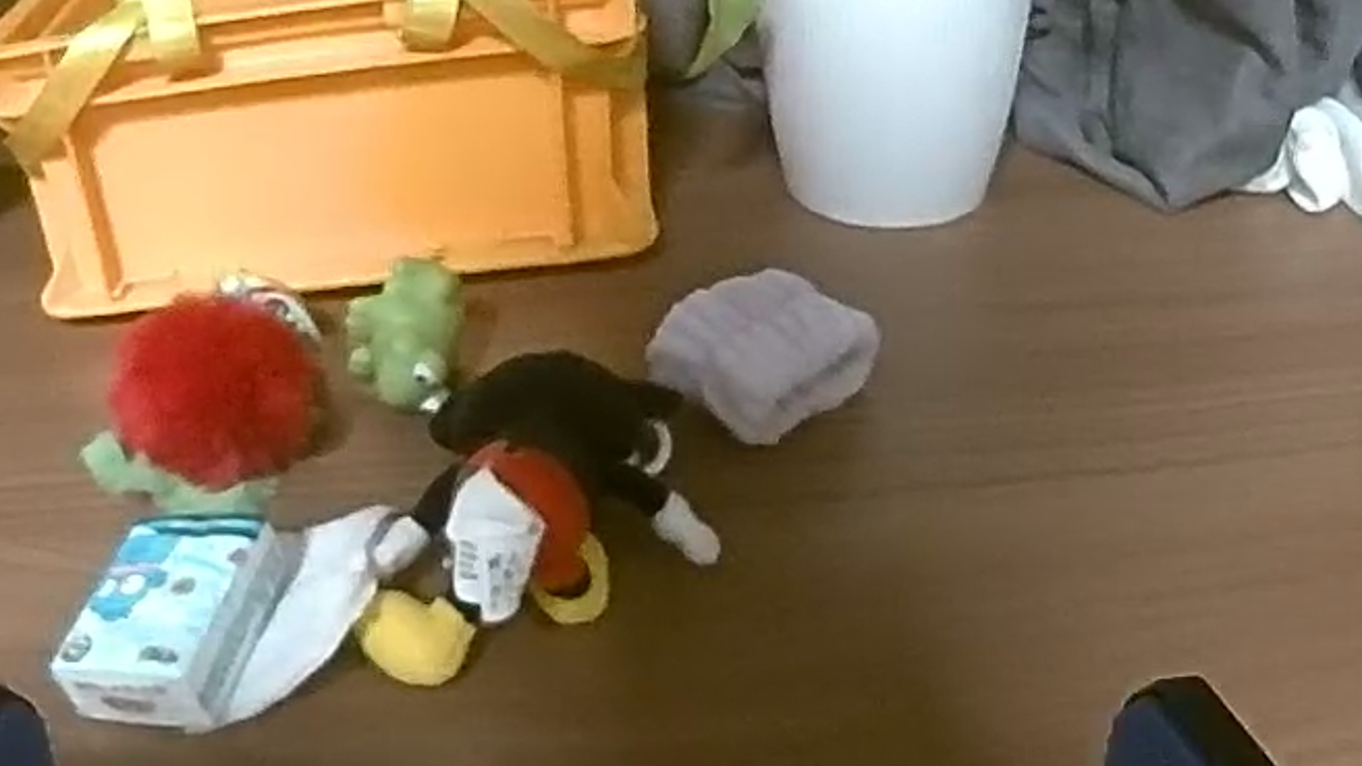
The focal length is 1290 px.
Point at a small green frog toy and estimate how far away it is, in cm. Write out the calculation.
Location: (407, 322)
Edge pixels: (402, 262), (402, 414)
Apparent size = 414 - 262 = 152 px
True size: about 5.8 cm
Depth = focal length * true size / apparent size = 1290 * 5.8 / 152 = 49.2 cm
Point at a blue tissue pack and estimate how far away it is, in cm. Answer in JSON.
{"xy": [165, 619], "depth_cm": 36.2}
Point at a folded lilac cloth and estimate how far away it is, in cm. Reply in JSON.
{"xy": [767, 349], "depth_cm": 44.6}
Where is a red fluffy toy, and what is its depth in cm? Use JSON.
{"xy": [221, 391], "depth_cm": 43.6}
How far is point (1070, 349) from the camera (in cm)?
50.6
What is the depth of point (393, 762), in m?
0.35
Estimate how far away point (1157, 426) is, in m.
0.46
